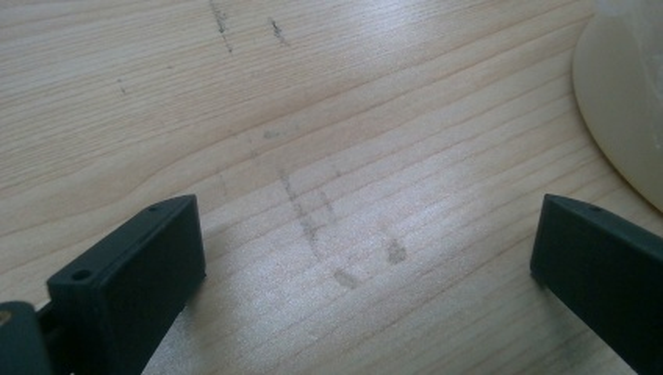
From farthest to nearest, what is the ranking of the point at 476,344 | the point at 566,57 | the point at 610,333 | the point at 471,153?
the point at 566,57 > the point at 471,153 > the point at 476,344 > the point at 610,333

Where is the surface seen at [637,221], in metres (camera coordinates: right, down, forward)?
(0.103, 0.011, 0.113)

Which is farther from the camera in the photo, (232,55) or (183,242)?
(232,55)

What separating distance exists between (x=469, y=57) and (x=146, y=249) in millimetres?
138

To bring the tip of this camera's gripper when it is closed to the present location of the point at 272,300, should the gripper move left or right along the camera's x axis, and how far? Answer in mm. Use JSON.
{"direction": "left", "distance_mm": 27}

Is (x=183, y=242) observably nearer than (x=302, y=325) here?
Yes

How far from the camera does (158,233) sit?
6.8cm

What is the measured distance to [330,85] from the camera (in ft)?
0.44

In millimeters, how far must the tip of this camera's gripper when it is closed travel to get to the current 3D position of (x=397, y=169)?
20

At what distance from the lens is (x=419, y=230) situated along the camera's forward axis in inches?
4.33

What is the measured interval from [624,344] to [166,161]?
0.436 feet

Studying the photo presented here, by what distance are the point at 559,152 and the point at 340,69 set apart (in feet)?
0.29

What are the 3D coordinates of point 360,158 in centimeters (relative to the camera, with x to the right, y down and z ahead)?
(1.0, -1.0, 12.1)

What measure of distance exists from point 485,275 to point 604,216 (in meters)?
0.04

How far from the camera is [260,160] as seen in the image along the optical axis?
11.9cm

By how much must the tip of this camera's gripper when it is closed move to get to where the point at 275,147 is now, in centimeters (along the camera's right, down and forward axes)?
(-3.0, -2.2, 0.8)

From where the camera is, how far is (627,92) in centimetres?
12.7

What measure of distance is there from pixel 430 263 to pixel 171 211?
0.247 ft

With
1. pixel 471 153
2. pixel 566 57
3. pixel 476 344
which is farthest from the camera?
pixel 566 57

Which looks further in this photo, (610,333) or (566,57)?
(566,57)

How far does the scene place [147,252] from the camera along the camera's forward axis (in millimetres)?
64

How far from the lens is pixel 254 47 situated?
141mm

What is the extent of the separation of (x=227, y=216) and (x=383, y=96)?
0.242 feet

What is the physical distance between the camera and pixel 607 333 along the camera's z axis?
0.230ft

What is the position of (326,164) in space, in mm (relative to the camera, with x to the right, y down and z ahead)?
(-2, -8, 119)

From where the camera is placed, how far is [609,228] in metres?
0.07

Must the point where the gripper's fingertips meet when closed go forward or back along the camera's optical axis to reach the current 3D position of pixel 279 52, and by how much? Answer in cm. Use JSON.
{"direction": "forward", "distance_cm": 2.7}
